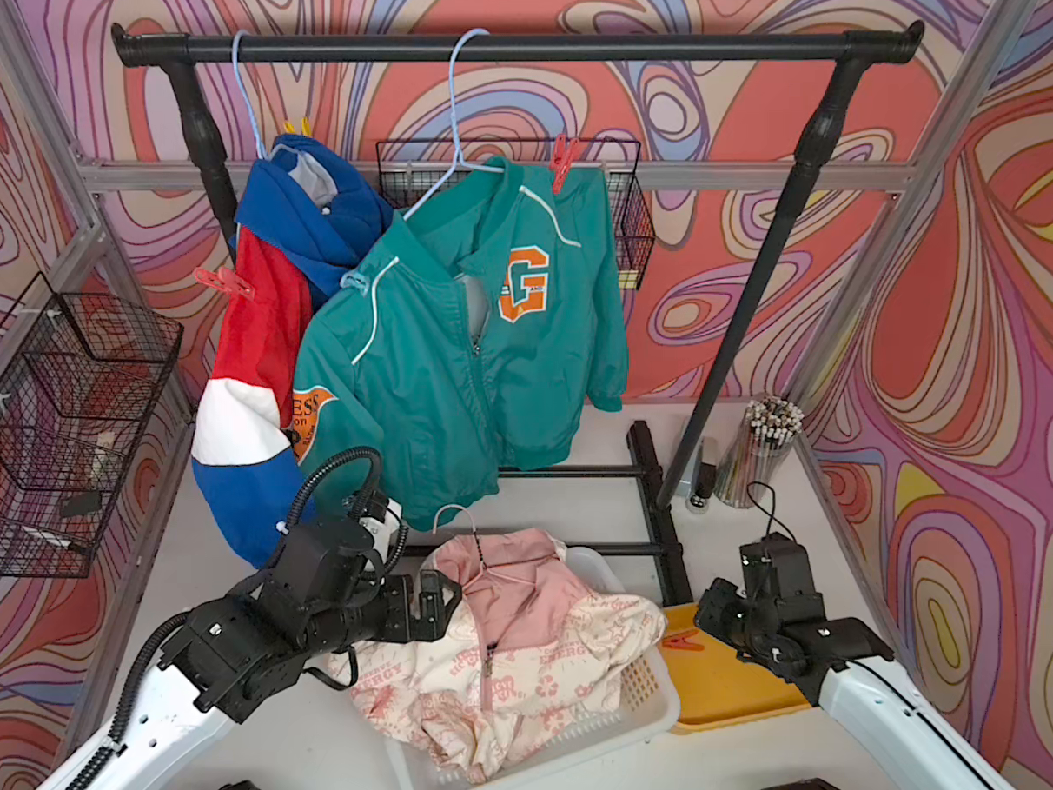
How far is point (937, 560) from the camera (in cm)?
89.6
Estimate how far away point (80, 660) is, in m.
0.938
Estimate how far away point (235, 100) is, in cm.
85.5
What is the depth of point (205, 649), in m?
0.469
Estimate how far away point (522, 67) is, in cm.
84.2
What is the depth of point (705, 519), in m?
1.068
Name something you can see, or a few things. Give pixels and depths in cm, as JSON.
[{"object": "red clothespin on green jacket", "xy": [564, 147], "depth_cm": 91.1}, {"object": "small black bottle", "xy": [705, 481], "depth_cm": 105.1}, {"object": "green kids jacket", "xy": [475, 338], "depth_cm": 73.6}, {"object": "white perforated plastic basket", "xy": [643, 706], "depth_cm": 82.7}, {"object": "black clothes rack", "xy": [666, 489], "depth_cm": 99.9}, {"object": "cup of pencils", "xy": [770, 426], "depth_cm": 94.6}]
